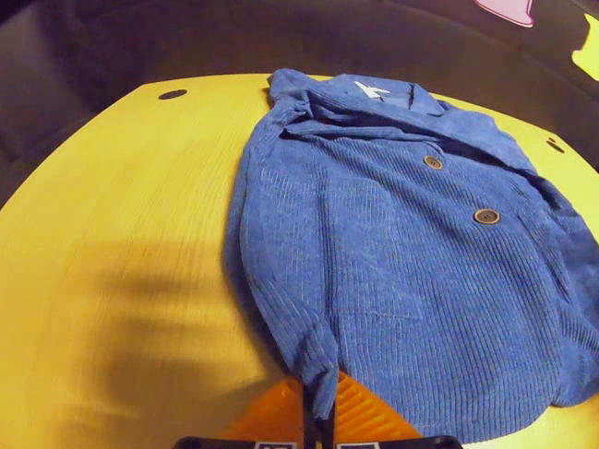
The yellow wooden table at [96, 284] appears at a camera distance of 17.6 centimetres.
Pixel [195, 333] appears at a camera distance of 15.6 centimetres.
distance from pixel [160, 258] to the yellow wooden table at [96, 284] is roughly 5.6 centimetres
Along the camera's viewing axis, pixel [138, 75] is 50.8 centimetres out.
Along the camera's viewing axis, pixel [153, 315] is 16.2 centimetres out.
